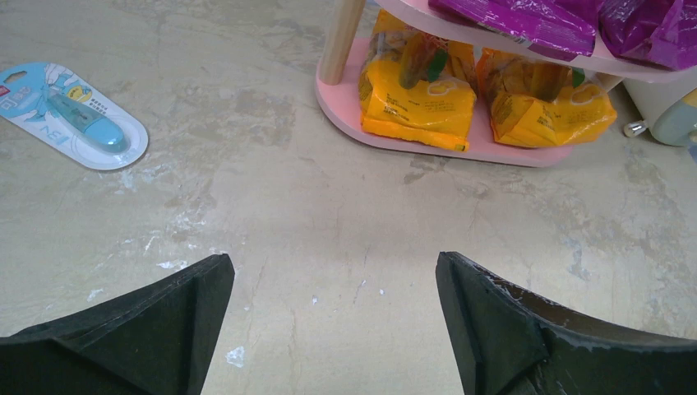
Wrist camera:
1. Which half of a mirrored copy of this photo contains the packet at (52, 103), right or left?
Right.
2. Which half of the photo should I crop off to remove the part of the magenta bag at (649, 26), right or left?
Right.
